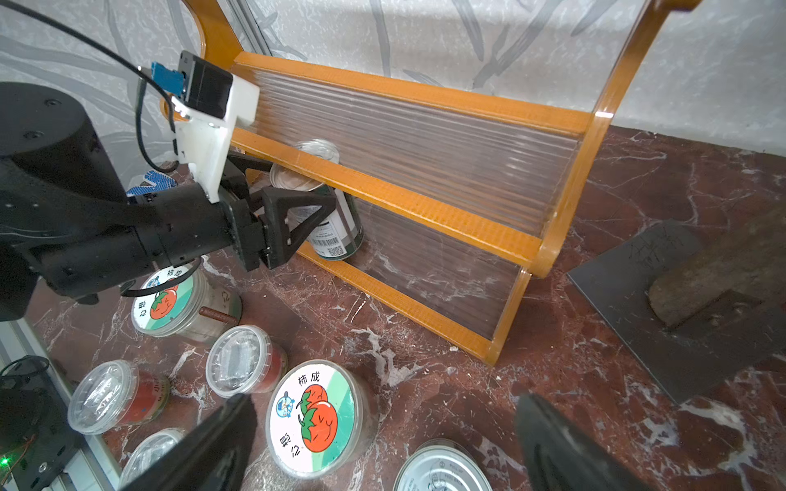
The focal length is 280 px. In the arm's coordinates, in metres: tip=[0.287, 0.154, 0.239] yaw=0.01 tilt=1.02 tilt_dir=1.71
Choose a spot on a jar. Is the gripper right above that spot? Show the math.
Jar: pixel (195, 309)
Spot straight below the gripper: (430, 419)
Gap right in the image ~ -0.259 m
Gap up in the image ~ 0.100 m
Image right, in the arm's axes = (cos(yaw), sin(yaw)) = (cos(0.01), sin(0.01)) = (1.000, 0.010)
Image up, in the arm's axes = (-sin(yaw), cos(yaw)) = (-0.010, 1.000)
Move = gap right * image right + gap up * image up = -0.259 * (1.000, 0.010) + 0.100 * (-0.010, 1.000) = (-0.260, 0.097) m
Target = tip + move = (0.287, 0.154) + (-0.260, 0.097) = (0.027, 0.251) m
Distance to move = sqrt((-0.260)**2 + 0.097**2) = 0.278 m
Lined up (within 0.02 m)? 0.278 >= 0.02, so no
